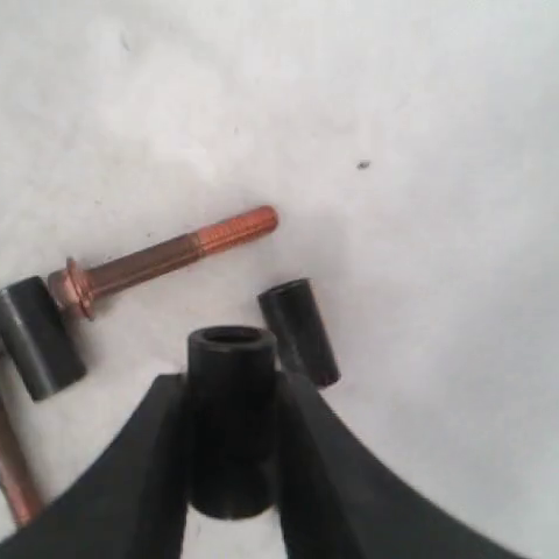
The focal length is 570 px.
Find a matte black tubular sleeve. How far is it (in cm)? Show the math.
Position in the image: (230, 361)
Endpoints: (231, 326), (231, 518)
Size in pixels = 518 - 326 = 192 px
Physical size ≈ 3.6 cm
Distance from the camera = focal length * physical size / size in pixels = 570 * 3.6 / 192 = 10.7 cm
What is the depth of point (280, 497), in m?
0.107
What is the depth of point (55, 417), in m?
0.178
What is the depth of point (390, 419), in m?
0.197
